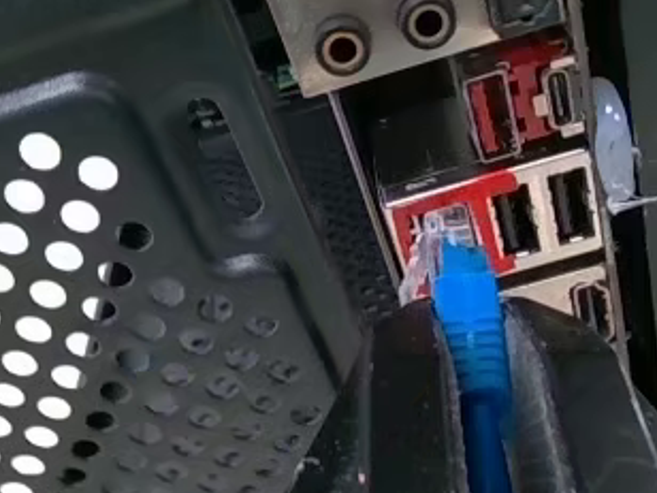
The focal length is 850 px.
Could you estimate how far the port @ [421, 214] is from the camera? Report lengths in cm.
12.1 cm or so.
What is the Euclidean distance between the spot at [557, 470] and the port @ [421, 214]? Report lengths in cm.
Straight line: 6.1 cm.
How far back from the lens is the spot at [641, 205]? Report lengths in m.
I'd say 0.117 m.
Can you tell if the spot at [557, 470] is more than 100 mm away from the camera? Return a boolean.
False
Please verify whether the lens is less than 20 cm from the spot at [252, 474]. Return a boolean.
True
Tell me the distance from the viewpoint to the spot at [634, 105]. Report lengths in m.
0.108 m or so.
